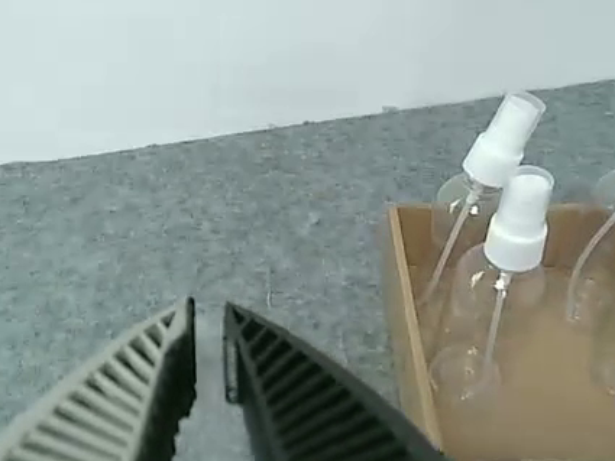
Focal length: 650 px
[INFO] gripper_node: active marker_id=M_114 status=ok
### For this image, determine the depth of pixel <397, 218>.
380 millimeters

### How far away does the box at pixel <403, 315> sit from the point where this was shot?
338 millimeters

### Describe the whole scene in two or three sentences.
A brown open-topped box holding clear spray bottles with white tops sits on a grey, felt-like surface at the right. Two dark, ridged gripper fingers reach in from the bottom edge, and a plain white area runs along the top.

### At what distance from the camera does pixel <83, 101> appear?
472 millimeters

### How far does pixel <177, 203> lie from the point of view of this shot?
464 millimeters

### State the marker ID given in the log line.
The marker ID is M_114.

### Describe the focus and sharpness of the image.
Slightly soft and grainy

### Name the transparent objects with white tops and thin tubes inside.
Spray bottles

